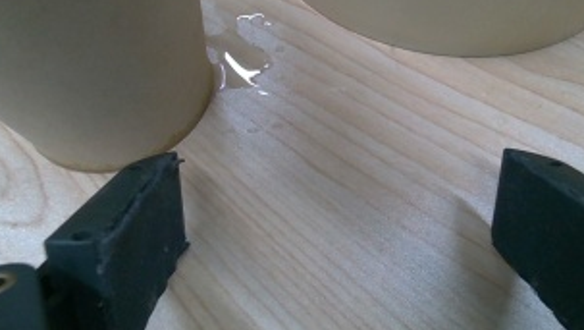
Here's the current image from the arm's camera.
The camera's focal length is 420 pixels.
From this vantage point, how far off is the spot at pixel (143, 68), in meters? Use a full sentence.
In camera coordinates, the spot at pixel (143, 68) has a depth of 0.086 m.
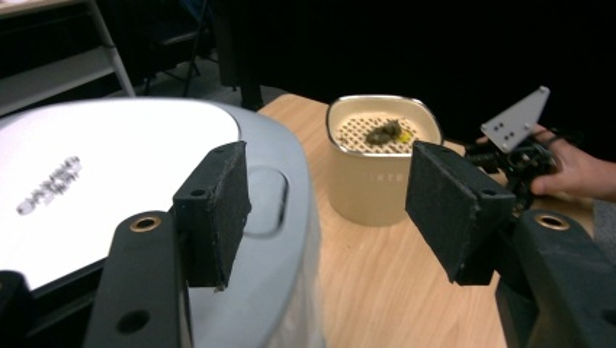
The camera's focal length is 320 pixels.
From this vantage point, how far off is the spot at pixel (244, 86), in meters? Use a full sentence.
In camera coordinates, the spot at pixel (244, 86) has a depth of 1.741 m.
